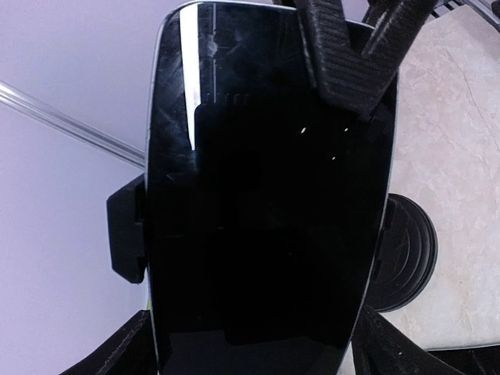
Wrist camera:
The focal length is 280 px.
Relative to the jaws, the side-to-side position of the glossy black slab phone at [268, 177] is 3 millimeters to the right.
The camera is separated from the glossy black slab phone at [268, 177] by 67 millimeters.
